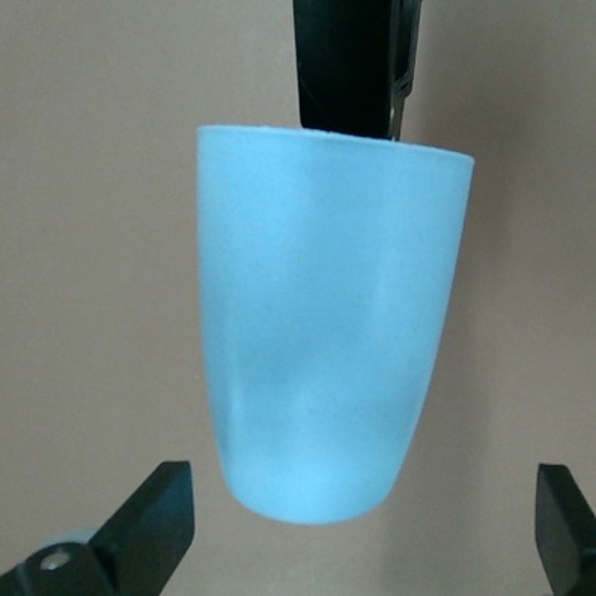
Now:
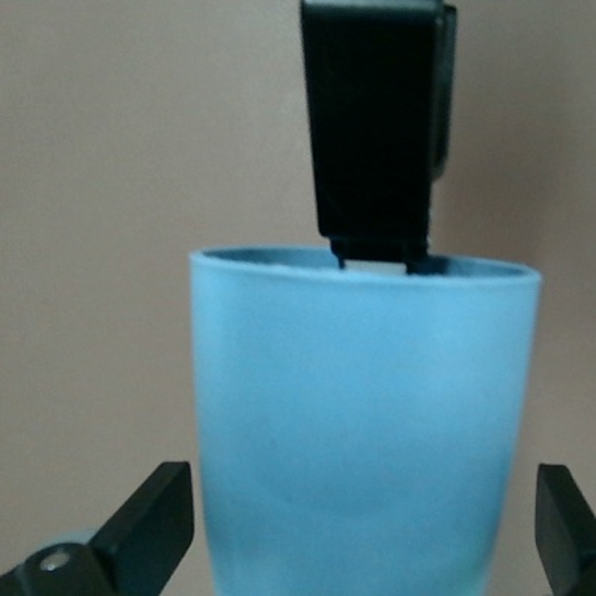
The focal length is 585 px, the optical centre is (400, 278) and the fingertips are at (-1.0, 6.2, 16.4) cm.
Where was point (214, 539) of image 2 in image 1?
[216, 399]
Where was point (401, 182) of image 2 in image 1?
[367, 84]
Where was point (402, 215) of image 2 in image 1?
[368, 112]
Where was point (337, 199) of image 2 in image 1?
[315, 93]
